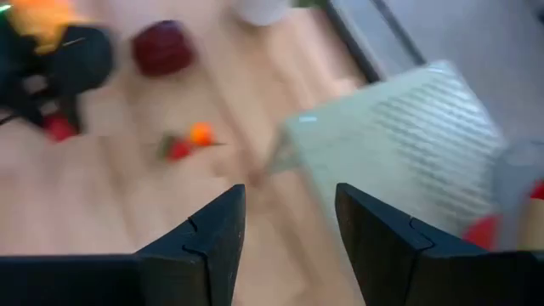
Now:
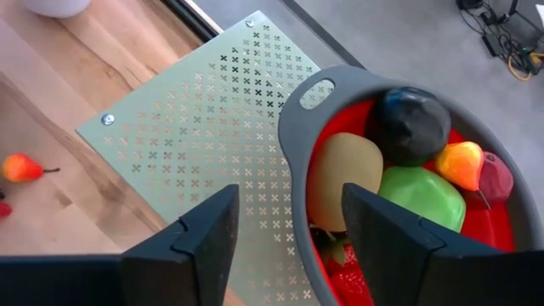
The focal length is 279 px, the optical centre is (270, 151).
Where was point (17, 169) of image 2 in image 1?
[199, 133]
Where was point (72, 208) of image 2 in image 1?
[221, 180]
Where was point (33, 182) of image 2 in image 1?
[202, 148]
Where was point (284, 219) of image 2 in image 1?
hidden
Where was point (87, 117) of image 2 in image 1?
[253, 109]
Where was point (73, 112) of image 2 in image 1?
[244, 102]
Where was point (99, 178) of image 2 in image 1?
[249, 162]
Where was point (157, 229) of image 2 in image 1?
[282, 223]
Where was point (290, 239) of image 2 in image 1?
hidden
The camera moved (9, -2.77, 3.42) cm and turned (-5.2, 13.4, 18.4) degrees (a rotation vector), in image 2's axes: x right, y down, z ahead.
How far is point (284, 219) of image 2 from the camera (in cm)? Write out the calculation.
Match in image 1: hidden, so can't triangulate
Depth ≈ 23.7 cm
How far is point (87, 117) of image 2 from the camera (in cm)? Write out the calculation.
Match in image 1: (253, 109)
Lens distortion: small
With the camera's turn undone = (253, 109) rotated by (5.2, -13.4, -18.4) degrees = (168, 99)
Parallax in x = 168 - 87 = 81 px
Pixels from centre = 168 - 270 = -102 px
Depth = (focal length * move right - pixels from centre * move ahead) / parallax = (279 * 9 - (-102) * 3.42) / 81 = (2511 - (-348.84)) / 81 = 2859.84 / 81 = 35.3 cm
